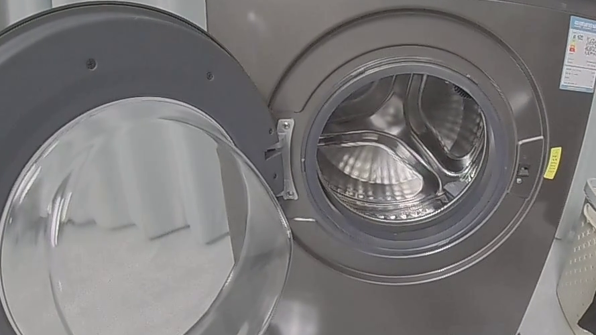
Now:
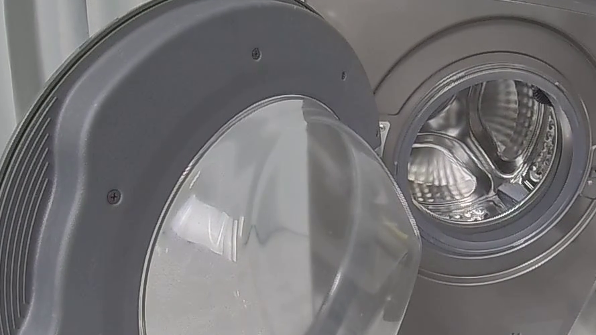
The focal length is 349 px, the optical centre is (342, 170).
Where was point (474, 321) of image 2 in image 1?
[406, 321]
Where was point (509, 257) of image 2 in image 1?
[434, 258]
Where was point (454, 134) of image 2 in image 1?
[396, 132]
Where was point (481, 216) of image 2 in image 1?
[417, 215]
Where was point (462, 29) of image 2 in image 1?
[361, 24]
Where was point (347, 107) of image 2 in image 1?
[219, 106]
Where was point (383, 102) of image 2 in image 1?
[286, 100]
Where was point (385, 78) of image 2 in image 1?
[286, 76]
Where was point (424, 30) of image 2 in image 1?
[320, 27]
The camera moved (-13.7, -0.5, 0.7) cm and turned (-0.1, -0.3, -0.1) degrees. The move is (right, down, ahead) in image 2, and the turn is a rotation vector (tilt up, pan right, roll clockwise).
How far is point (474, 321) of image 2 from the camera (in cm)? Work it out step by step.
Same point in image 1: (406, 321)
Lens distortion: too large to triangulate
Depth by eye ≈ 65.1 cm
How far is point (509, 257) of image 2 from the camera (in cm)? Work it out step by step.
Same point in image 1: (434, 258)
Lens distortion: too large to triangulate
Depth by eye ≈ 58.7 cm
